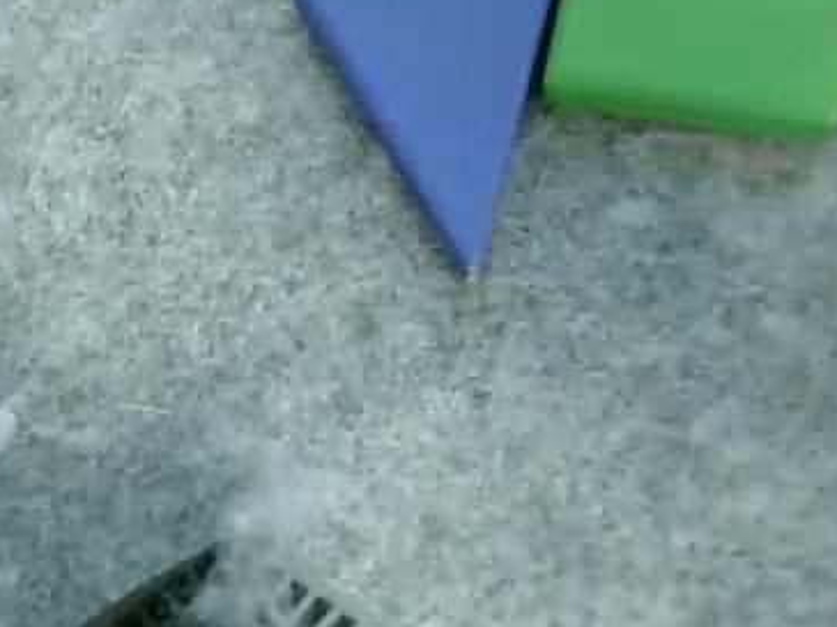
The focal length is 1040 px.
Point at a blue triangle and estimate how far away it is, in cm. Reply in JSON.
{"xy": [426, 5], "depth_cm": 13.5}
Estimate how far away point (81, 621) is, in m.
0.142
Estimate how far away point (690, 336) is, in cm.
13.1
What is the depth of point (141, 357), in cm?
14.5
